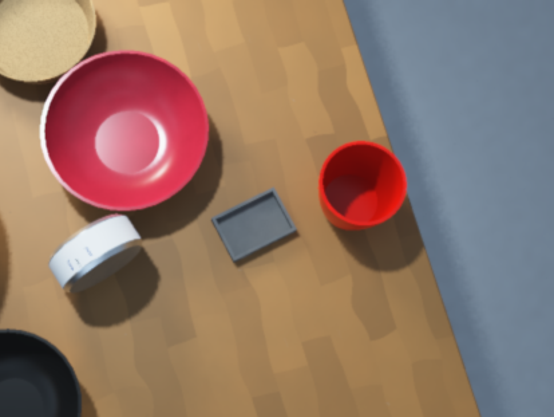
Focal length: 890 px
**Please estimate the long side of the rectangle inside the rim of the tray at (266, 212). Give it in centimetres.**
6 cm

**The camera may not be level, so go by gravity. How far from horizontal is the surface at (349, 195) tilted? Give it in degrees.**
0°

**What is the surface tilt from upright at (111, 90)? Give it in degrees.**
53°

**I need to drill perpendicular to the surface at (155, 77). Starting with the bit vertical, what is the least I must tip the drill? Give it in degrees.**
53°

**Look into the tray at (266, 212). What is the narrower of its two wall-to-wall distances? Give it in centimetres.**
4 cm

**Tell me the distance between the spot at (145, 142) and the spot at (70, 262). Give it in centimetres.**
16 cm

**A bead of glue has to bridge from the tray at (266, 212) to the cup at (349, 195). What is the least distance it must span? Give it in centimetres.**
3 cm

